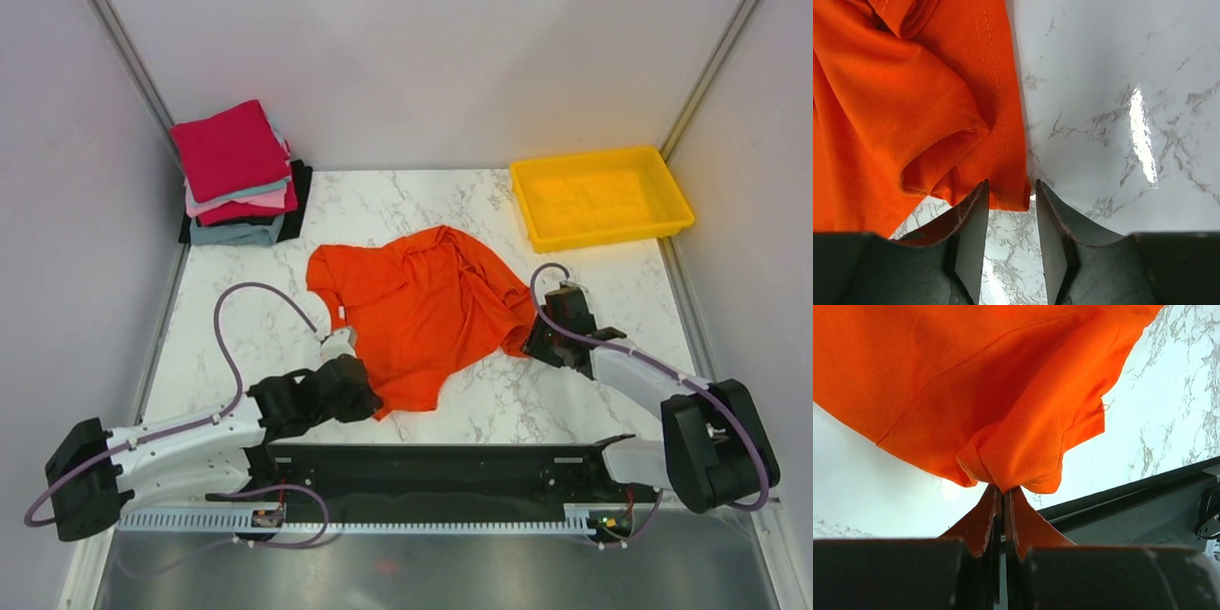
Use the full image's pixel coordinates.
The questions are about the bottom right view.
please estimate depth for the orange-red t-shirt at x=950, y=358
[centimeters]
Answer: Close to 17 centimeters.
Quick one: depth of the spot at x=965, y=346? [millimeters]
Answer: It's 168 millimeters away.
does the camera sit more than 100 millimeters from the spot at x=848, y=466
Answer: Yes.
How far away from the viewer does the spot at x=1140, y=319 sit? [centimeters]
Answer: I'd estimate 21 centimeters.
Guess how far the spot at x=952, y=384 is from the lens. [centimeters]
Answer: It's roughly 17 centimeters from the lens.
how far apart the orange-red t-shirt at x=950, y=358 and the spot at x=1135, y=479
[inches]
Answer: ~8 inches
